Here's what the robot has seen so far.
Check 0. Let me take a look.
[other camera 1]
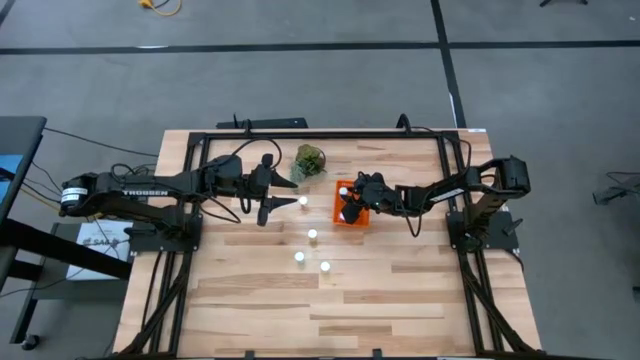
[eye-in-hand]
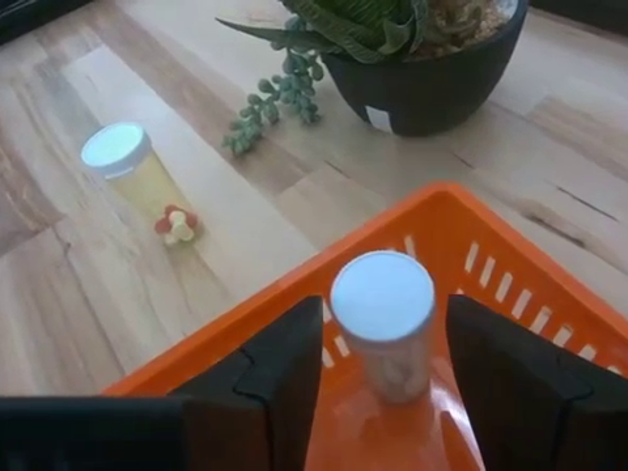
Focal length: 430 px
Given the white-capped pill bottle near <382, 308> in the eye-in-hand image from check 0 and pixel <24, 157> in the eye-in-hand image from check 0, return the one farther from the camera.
Pixel <24, 157> in the eye-in-hand image from check 0 sits farther back.
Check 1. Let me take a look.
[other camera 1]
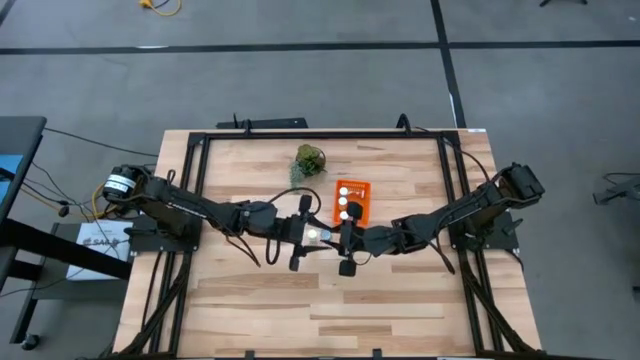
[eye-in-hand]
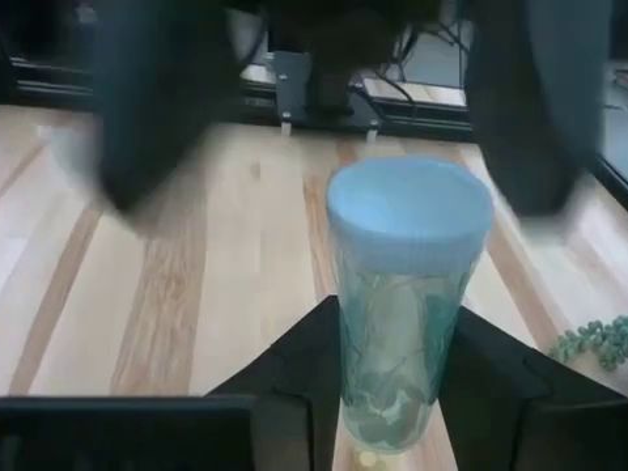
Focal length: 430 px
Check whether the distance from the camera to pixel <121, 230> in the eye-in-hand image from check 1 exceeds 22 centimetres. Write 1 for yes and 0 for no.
1
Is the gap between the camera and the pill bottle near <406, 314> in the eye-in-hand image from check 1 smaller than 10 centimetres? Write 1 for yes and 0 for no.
1
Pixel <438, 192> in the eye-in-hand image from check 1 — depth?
Roughly 7.6 centimetres.
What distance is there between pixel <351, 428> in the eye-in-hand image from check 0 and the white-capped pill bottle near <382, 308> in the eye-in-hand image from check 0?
Somewhere around 6.6 centimetres.
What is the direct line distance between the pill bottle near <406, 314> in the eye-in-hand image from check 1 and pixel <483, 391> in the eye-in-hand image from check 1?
Looks like 1.8 centimetres.
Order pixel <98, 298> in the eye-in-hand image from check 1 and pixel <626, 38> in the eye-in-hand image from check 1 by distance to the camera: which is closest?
Pixel <626, 38> in the eye-in-hand image from check 1 is closest.
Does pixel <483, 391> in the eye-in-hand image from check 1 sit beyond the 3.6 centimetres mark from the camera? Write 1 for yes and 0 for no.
1
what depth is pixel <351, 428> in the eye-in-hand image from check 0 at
That's 14.8 centimetres.
